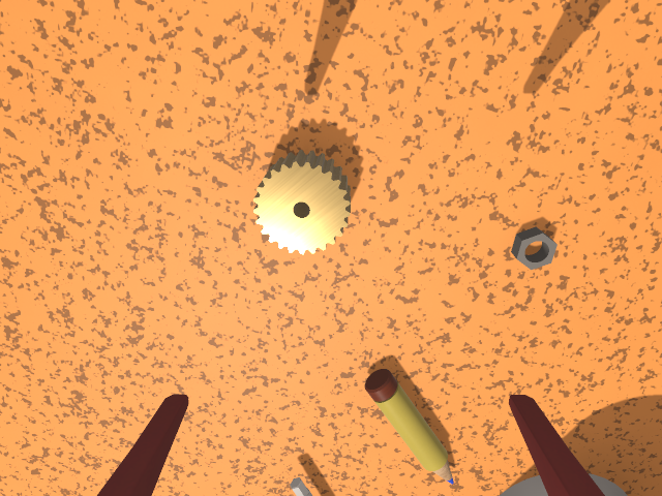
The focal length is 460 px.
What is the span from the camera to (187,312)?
0.239m

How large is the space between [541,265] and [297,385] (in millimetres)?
142

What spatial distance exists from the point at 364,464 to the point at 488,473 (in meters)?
0.075

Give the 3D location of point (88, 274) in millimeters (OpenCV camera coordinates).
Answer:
(-123, 13, 232)

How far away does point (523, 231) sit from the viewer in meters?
0.212

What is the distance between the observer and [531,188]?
205 mm

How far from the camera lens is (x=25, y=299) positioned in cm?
24.0

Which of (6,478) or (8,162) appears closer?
(8,162)

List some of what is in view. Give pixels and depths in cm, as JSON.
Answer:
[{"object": "marker", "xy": [409, 423], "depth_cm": 24.2}, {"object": "nut", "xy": [538, 256], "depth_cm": 21.3}, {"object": "gear", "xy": [309, 190], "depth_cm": 18.6}]

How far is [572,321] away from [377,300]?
0.099m

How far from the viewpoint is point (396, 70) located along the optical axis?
7.39 inches

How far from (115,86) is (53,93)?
0.092ft

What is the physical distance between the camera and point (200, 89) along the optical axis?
0.194 metres

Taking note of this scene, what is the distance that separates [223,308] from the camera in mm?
237

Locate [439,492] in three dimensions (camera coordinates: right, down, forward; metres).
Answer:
(0.067, 0.151, 0.284)

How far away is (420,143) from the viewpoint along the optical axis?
0.652 ft

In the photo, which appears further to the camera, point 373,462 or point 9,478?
point 9,478

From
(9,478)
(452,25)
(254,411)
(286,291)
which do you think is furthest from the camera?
(9,478)
